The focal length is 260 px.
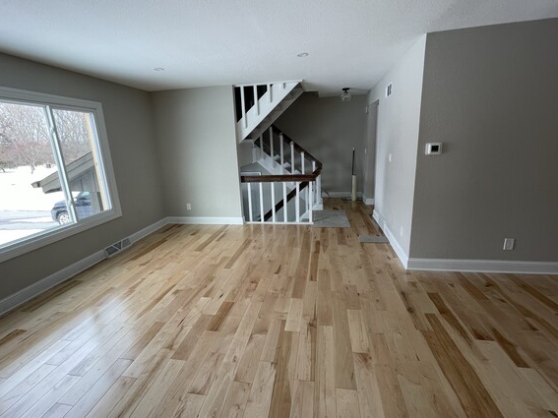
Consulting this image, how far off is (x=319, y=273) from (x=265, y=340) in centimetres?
113

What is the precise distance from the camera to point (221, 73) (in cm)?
342

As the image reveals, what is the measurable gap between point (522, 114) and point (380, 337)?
95.5 inches

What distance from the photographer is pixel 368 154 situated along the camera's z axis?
5.54 m

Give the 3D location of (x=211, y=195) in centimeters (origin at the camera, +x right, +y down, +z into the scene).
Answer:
(-123, -25, 469)

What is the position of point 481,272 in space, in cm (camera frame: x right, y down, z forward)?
(215, 68, 279)

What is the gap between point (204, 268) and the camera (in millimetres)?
3146

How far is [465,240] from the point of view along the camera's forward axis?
2.77 m

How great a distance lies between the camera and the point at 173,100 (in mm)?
4366

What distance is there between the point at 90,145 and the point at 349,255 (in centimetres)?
367

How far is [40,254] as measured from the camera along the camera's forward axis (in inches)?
107

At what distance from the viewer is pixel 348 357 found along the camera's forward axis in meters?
1.78

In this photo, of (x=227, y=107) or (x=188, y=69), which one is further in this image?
(x=227, y=107)

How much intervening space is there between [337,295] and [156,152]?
3908 millimetres

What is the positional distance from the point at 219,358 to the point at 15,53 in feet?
10.8

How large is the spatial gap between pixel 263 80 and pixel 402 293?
3454 millimetres

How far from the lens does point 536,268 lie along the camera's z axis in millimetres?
2719

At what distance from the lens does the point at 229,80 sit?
3821 mm

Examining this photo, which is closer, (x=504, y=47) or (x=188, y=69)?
(x=504, y=47)

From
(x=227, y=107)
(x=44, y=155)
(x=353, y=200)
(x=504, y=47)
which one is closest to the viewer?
(x=504, y=47)

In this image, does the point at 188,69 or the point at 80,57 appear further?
the point at 188,69

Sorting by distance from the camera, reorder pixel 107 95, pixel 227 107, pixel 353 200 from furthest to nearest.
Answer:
pixel 353 200 → pixel 227 107 → pixel 107 95

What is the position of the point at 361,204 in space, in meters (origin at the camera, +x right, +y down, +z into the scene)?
(1.85, -0.12, 5.81)
